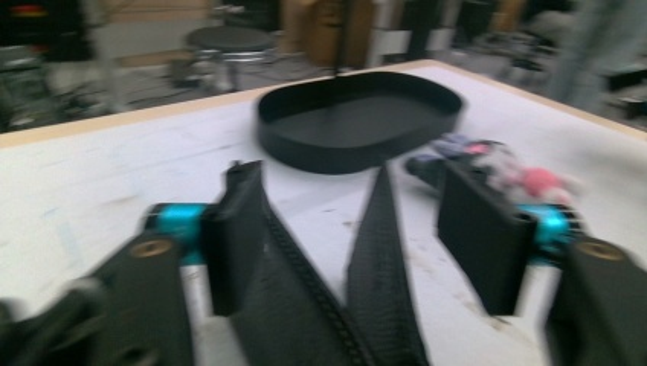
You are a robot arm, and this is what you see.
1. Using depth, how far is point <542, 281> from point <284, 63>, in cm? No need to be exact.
Around 266 cm.
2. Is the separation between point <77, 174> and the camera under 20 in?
Yes.
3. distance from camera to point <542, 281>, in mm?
About 237 mm.
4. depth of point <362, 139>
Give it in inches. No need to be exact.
About 15 in from the camera.
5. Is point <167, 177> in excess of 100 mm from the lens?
Yes.
